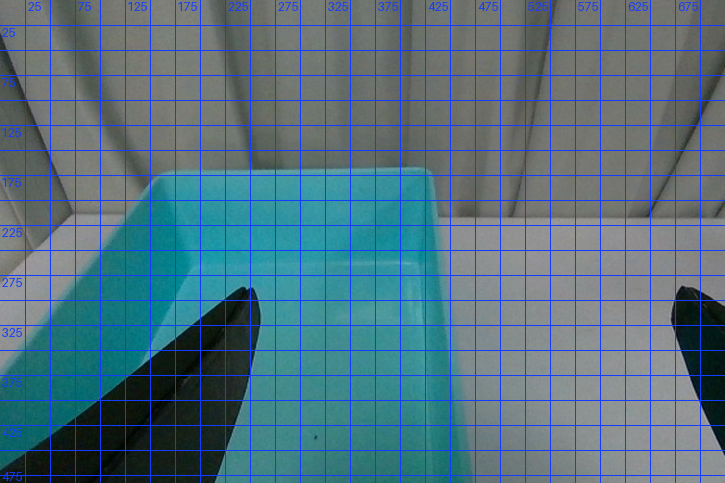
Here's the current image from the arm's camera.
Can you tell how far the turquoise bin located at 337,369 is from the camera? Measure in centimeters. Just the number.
39.2

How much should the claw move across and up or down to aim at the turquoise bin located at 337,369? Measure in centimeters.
6.5 left, 25.0 down

